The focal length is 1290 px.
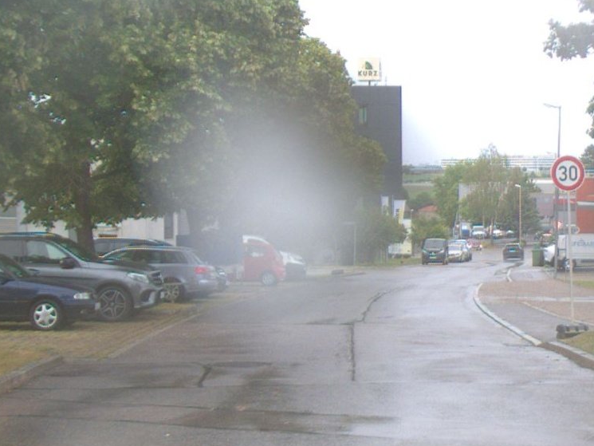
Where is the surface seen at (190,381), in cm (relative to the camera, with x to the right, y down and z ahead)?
(-121, 175, 1515)

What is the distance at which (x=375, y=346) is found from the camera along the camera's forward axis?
19688 mm

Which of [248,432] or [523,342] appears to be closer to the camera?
[248,432]

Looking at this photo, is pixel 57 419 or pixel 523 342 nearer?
pixel 57 419

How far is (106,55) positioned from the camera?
2828 centimetres

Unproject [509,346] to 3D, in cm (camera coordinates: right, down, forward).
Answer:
(334, 185, 2000)

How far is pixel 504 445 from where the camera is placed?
9139mm

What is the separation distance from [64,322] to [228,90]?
6366 millimetres

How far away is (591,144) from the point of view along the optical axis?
21.6 meters

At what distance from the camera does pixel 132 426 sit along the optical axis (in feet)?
35.5

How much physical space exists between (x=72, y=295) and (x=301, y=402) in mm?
12681

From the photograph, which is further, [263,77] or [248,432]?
[263,77]

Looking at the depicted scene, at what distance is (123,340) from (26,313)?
283 cm

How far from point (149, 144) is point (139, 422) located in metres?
15.9

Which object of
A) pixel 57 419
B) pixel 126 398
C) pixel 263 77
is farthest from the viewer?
pixel 263 77

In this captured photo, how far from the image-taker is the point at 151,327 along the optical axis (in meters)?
25.1

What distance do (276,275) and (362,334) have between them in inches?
985

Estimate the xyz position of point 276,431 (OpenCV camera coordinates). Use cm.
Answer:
(-16, 159, 1039)

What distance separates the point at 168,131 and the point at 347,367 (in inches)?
447

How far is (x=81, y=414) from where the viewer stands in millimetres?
11834

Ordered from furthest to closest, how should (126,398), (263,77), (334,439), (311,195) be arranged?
(311,195), (263,77), (126,398), (334,439)

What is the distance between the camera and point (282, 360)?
57.9 feet

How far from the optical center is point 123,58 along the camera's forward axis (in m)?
27.4
